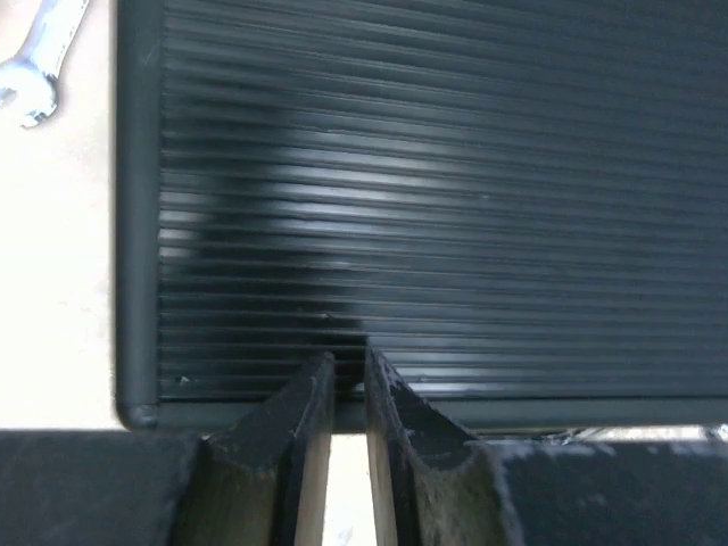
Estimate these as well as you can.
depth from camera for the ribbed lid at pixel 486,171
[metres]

0.156m.

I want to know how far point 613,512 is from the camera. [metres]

0.031m.

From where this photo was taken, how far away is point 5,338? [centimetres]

18.6cm.

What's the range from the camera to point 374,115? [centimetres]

14.5cm.

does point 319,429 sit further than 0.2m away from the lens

Nope.

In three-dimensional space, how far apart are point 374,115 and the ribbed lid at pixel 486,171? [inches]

1.6in.

